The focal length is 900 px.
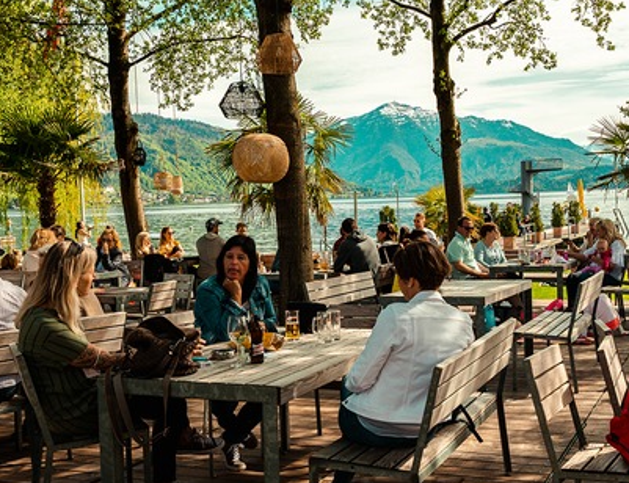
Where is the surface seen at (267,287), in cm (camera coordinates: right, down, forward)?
(-32, 31, 605)

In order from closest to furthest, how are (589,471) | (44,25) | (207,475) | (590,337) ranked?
(589,471) < (207,475) < (590,337) < (44,25)

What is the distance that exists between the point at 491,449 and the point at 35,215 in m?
23.6

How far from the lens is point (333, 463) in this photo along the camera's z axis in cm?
375

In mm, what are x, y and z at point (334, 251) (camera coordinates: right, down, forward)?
(320, 165, 14074)

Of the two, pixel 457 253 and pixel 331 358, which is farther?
pixel 457 253

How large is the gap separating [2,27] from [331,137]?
10552 millimetres

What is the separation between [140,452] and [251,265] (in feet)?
4.75

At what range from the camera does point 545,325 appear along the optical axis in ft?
25.9

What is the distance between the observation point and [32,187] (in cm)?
2174

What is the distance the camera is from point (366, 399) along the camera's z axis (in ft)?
13.0

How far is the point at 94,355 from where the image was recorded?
4.32 meters

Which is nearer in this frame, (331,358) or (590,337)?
(331,358)

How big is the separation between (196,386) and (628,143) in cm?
1374

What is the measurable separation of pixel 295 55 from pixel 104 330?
3.72m

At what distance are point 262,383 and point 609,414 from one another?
3.50 meters

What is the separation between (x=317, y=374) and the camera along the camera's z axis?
422 centimetres

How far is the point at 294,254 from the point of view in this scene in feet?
28.3

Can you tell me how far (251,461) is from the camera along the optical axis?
548 centimetres

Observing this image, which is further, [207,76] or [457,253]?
[207,76]

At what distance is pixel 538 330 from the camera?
7.54 m

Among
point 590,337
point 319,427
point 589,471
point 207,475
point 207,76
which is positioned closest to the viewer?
point 589,471

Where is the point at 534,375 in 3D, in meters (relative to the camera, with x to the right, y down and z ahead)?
(0.89, 0.55, 3.62)
